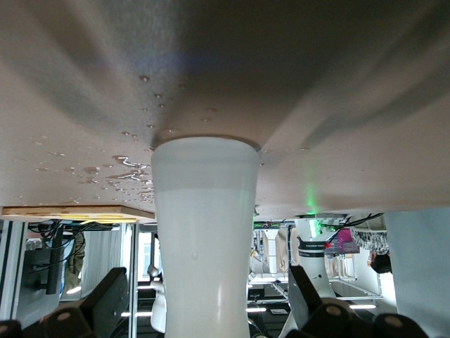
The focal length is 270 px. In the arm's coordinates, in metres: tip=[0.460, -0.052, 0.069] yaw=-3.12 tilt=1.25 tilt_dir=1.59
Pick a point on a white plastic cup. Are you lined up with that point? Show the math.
White plastic cup: at (205, 233)
Going straight down, the gripper lands at: (209, 149)
Gap right in the picture: about -0.001 m
Gap up in the picture: about 0.020 m, ignoring height (the point only appears below the landing spot because of the viewpoint)
Picture right, in the arm's axes = (cos(yaw), sin(yaw)) = (cos(-3.12), sin(-3.12)) = (-1.000, -0.022)
Picture up, in the arm's axes = (-sin(yaw), cos(yaw)) = (0.022, -1.000)
Move = gap right * picture right + gap up * picture up = -0.001 * (-1.000, -0.022) + 0.020 * (0.022, -1.000) = (0.001, -0.020) m
New position = tip + move = (0.460, -0.052) + (0.001, -0.020) = (0.461, -0.072) m
Length of the move = sqrt(0.001^2 + (-0.020)^2) = 0.02002 m
Lined up (within 0.02 m)? 0.02002 >= 0.02, so no
